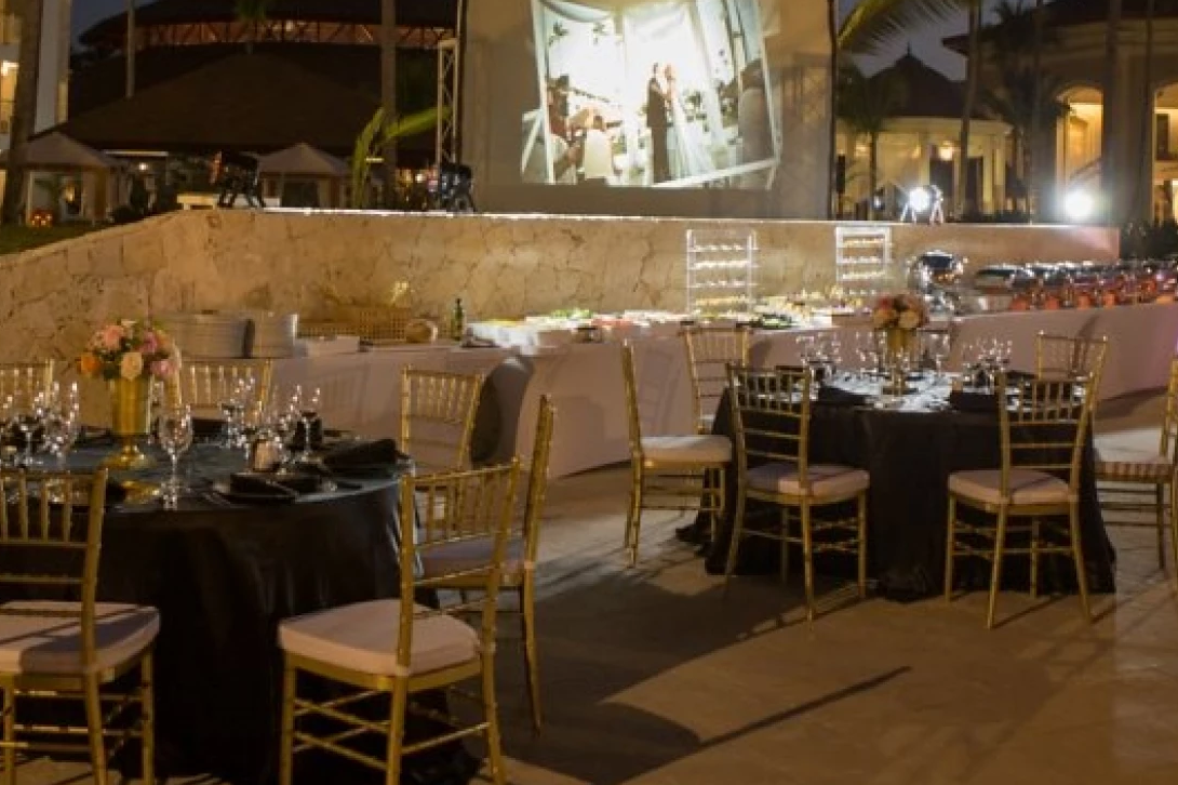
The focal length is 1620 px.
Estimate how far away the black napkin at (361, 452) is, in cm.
544.9
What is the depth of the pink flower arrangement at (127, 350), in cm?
568.8
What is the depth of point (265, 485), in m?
4.89
